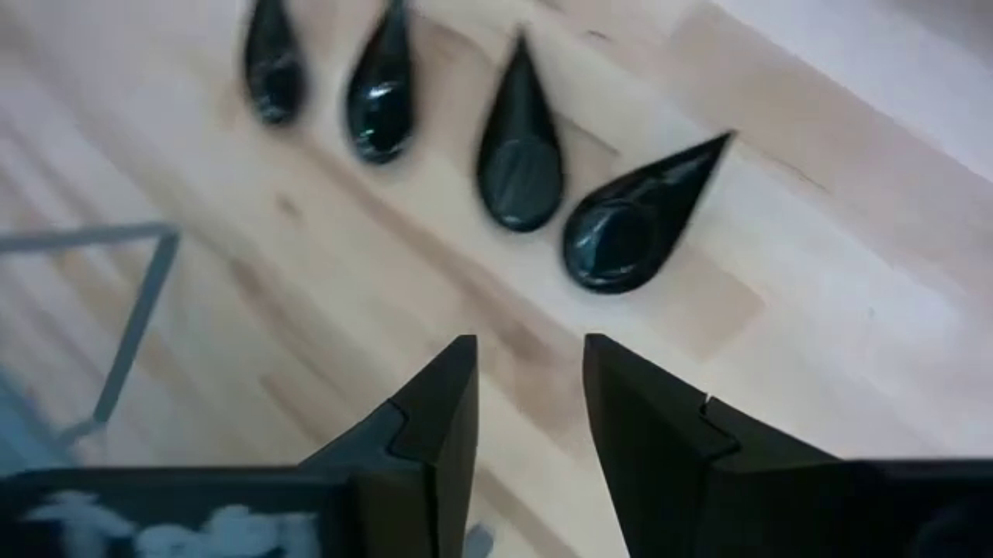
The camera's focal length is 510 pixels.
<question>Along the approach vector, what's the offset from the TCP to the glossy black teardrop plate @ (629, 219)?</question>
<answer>Around 132 mm</answer>
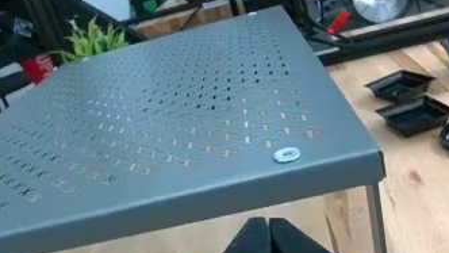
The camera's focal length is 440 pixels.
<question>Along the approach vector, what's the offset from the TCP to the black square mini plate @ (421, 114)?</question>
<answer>Around 355 mm</answer>
